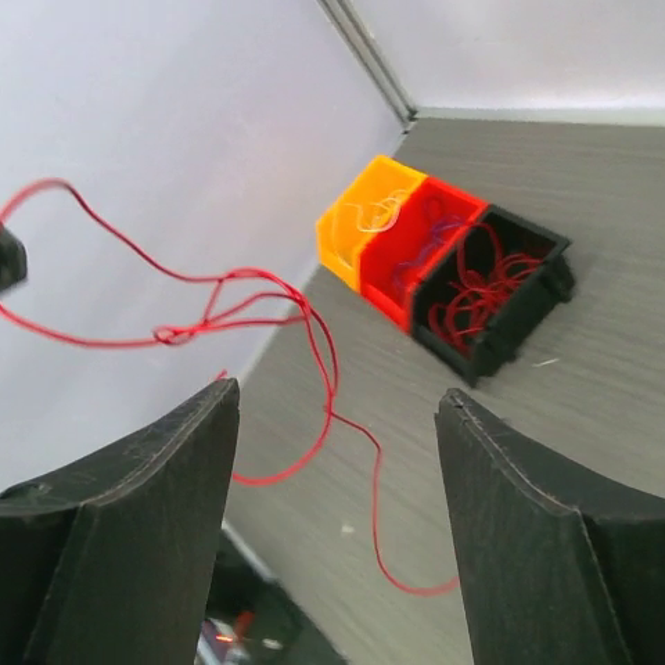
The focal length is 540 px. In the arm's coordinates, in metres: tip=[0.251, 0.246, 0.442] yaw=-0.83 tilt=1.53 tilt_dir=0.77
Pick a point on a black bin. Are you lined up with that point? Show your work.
Black bin: at (499, 326)
Going straight down, the gripper lands at: (626, 620)
Gap right in the picture: about -0.034 m
Gap up in the picture: about 0.265 m
Picture right, in the arm's axes = (cos(yaw), sin(yaw)) = (cos(-0.83), sin(-0.83)) = (0.675, -0.738)
Picture up, in the arm's axes = (-sin(yaw), cos(yaw)) = (0.738, 0.675)
Move = gap right * picture right + gap up * picture up = -0.034 * (0.675, -0.738) + 0.265 * (0.738, 0.675) = (0.173, 0.204) m
Goal = tip + move = (0.251, 0.246) + (0.173, 0.204) = (0.424, 0.450) m
Distance to move = sqrt(0.173^2 + 0.204^2) = 0.267 m
Lined up (within 0.02 m)? 0.267 >= 0.02, so no
